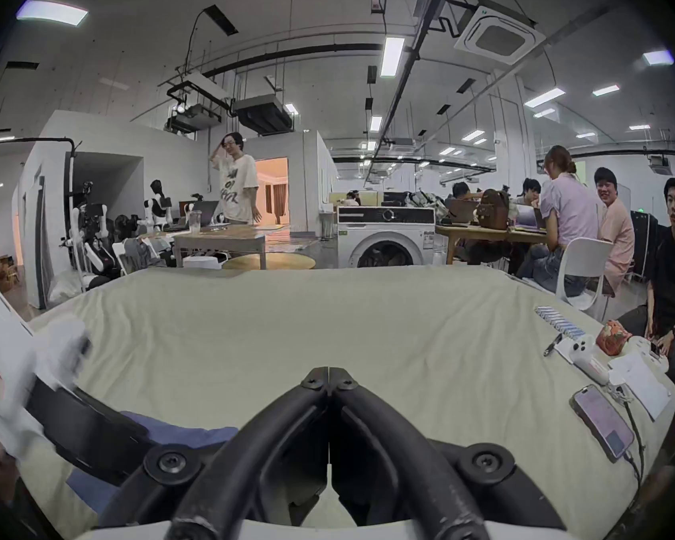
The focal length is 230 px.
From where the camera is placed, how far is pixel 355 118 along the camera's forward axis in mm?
6923

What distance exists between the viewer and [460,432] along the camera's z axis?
215 millimetres

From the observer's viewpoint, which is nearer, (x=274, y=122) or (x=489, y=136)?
(x=274, y=122)

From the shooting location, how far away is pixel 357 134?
727.5cm

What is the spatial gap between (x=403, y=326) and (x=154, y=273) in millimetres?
1209

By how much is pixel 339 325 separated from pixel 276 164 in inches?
260.23

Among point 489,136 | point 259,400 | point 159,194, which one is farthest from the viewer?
point 489,136

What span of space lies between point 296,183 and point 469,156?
20.886ft

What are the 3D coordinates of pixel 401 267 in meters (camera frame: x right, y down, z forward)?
(0.305, -0.012, 1.051)

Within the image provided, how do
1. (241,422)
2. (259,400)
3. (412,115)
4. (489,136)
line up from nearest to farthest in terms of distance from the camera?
(241,422), (259,400), (489,136), (412,115)

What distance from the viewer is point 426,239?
1286 millimetres

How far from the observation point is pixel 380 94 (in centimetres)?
620.0

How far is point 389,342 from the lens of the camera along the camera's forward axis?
17.10 inches

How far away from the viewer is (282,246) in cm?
508.4

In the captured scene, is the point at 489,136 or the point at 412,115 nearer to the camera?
the point at 489,136

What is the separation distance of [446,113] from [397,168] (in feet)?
10.625

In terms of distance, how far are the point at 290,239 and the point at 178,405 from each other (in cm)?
579.5

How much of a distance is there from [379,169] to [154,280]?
7842 millimetres

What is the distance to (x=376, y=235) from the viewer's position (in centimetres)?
129.8

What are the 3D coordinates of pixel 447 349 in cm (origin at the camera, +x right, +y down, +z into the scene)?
(21.7, 15.4, 39.5)

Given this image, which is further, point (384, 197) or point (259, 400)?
point (384, 197)

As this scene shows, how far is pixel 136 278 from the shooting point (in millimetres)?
828

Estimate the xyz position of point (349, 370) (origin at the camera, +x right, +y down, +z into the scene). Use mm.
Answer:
(20, 167, 354)
